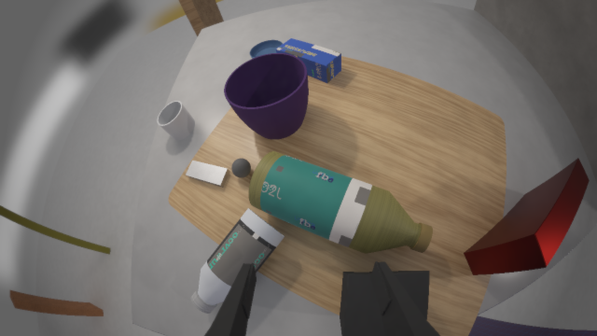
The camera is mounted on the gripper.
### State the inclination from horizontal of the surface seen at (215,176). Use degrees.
0

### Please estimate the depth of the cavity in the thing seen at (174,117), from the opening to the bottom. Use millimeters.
47

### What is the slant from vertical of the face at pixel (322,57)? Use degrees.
90

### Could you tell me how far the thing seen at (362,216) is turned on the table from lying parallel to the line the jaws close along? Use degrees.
25

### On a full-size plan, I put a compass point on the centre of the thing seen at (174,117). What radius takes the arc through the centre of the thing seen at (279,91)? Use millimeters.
191

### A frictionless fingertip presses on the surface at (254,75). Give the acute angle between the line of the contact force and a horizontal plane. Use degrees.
5

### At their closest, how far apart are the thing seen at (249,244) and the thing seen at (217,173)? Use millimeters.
70

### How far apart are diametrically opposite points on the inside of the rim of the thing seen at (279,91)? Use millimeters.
106

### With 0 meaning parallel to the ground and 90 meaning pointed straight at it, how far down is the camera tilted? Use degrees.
62

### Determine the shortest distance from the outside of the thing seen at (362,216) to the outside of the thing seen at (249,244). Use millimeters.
5

